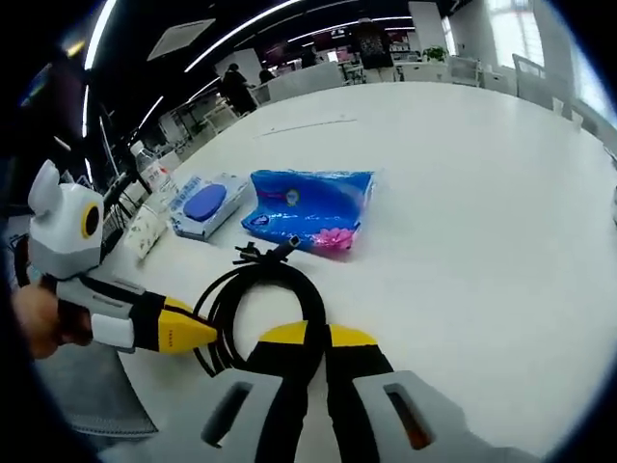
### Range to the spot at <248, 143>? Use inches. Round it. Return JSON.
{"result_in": 19}

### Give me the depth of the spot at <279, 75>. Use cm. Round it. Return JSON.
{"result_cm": 259}

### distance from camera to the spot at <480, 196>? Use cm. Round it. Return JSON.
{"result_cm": 15}

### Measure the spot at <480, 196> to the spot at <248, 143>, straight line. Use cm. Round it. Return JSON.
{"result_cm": 52}

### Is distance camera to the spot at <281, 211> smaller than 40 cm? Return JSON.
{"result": true}

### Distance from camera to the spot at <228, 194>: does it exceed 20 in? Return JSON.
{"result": false}

